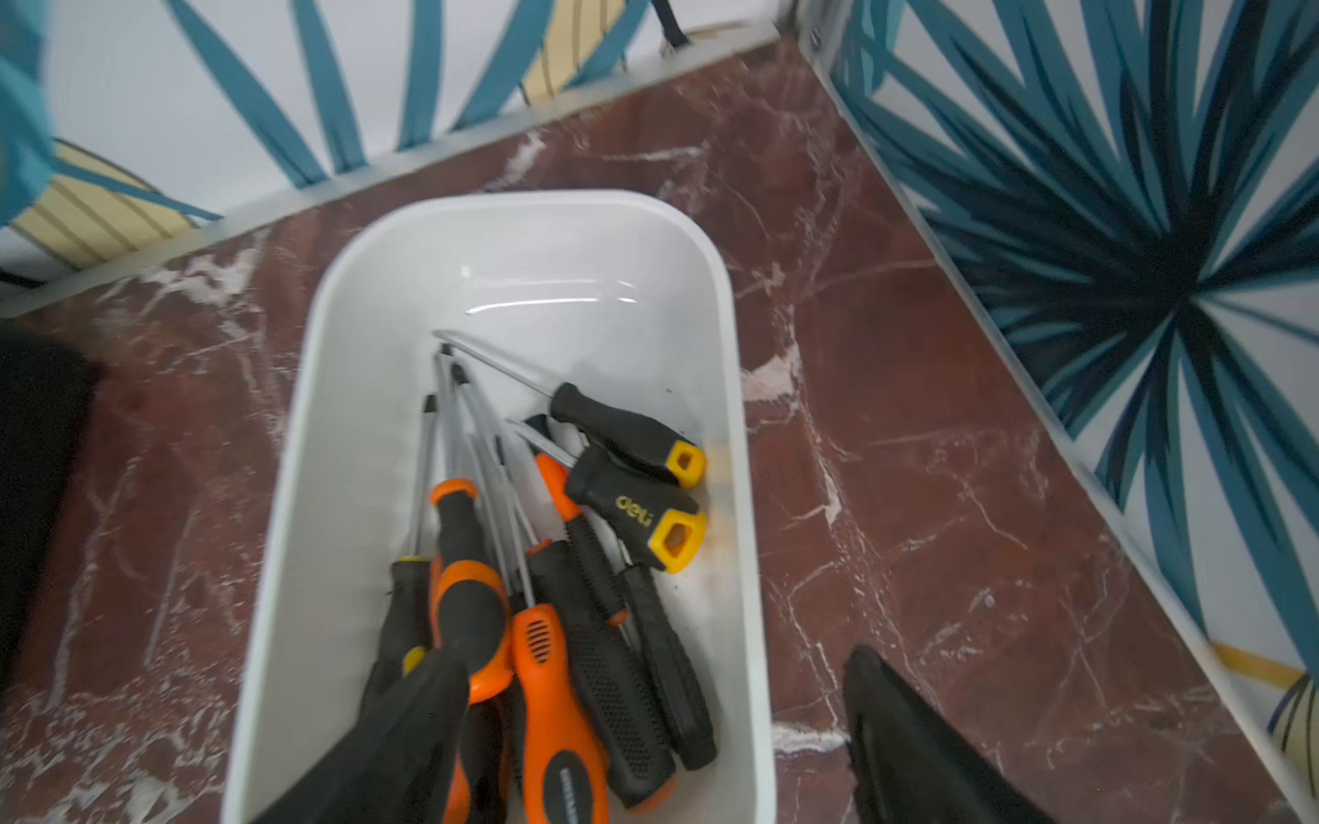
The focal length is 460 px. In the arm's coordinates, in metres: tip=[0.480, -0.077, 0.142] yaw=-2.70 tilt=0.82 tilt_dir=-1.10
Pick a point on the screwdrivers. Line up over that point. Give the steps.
Screwdrivers: at (558, 642)
Spot straight below the gripper: (657, 631)
Error right in the image ~ -0.037 m
Error up in the image ~ -0.003 m
Image right, in the arm's axes = (cos(yaw), sin(yaw)) = (cos(-2.70), sin(-2.70)) = (-0.904, -0.427)
Image up, in the arm's axes = (-sin(yaw), cos(yaw)) = (0.427, -0.904)
Move = error right * image right + error up * image up = -0.037 * (-0.904, -0.427) + (-0.003) * (0.427, -0.904) = (0.032, 0.019) m
Goal = tip + move = (0.480, -0.077) + (0.032, 0.019) = (0.512, -0.058) m
Length of the move = sqrt(0.032**2 + 0.019**2) = 0.037 m
Already lined up (within 0.02 m)? 0.037 >= 0.02, so no
